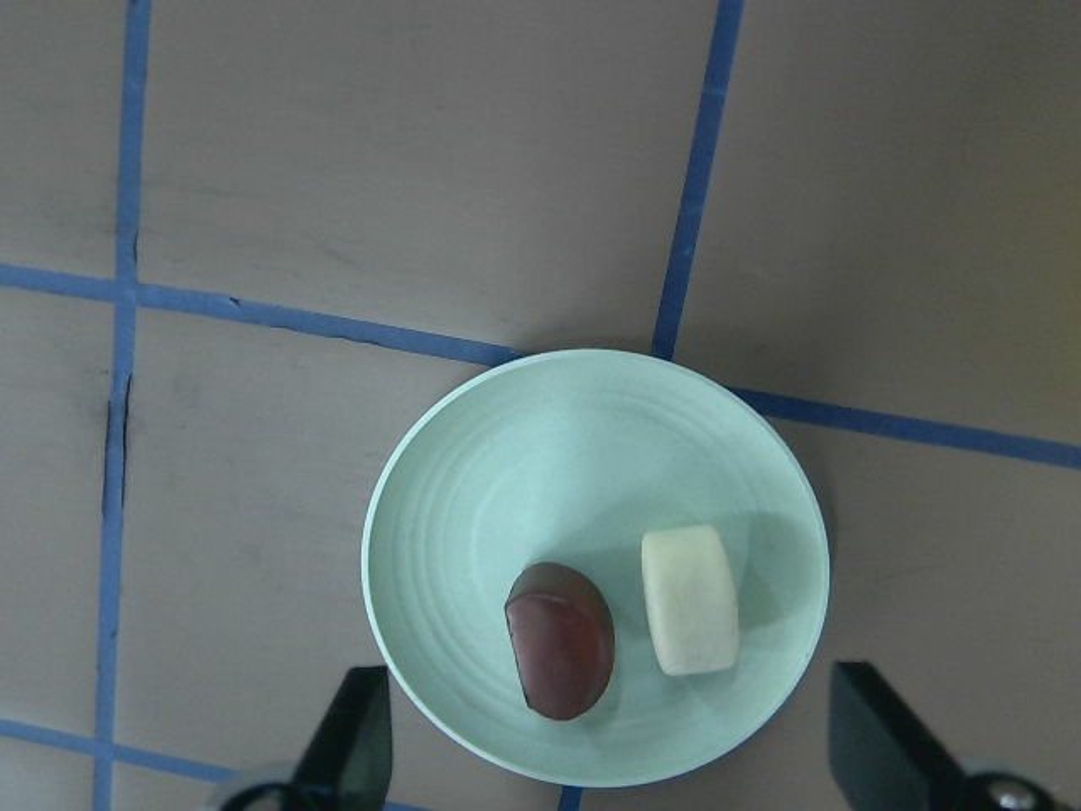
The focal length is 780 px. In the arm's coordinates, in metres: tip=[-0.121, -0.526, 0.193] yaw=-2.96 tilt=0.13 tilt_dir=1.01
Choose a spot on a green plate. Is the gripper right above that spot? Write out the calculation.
Green plate: pixel (564, 455)
Where the gripper would land: (610, 451)
Error right in the picture ≈ -0.020 m
Error up in the picture ≈ -0.001 m
Picture right, in the arm's axes = (cos(yaw), sin(yaw)) = (cos(-2.96), sin(-2.96)) = (-0.984, -0.181)
Picture up, in the arm's axes = (-sin(yaw), cos(yaw)) = (0.181, -0.984)
Move = error right * picture right + error up * picture up = -0.020 * (-0.984, -0.181) + (-0.001) * (0.181, -0.984) = (0.019, 0.005) m
Goal = tip + move = (-0.121, -0.526) + (0.019, 0.005) = (-0.102, -0.521) m
Length of the move = sqrt(0.019^2 + 0.005^2) = 0.01965 m
Lined up (within 0.02 m)? 0.01965 < 0.02, so yes
